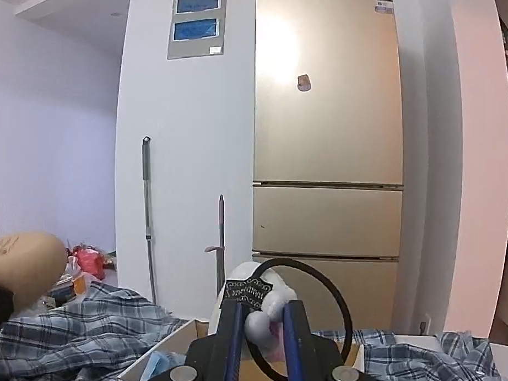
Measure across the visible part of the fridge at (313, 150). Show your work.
True size ≈ 51.9 cm
Endpoints: (254, 149), (403, 152)
Apparent size = √((403 - 254)² + (152 - 149)²) = 149 px
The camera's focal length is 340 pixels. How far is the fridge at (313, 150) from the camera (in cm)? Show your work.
Distance = focal length · true size / apparent size = 340 · 51.9 / 149 = 118.4 cm
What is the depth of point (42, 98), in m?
2.523
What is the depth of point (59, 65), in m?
2.633
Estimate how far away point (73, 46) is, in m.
2.736
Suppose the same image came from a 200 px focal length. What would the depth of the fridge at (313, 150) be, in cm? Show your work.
Distance = focal length · true size / apparent size = 200 · 51.9 / 149 = 69.7 cm
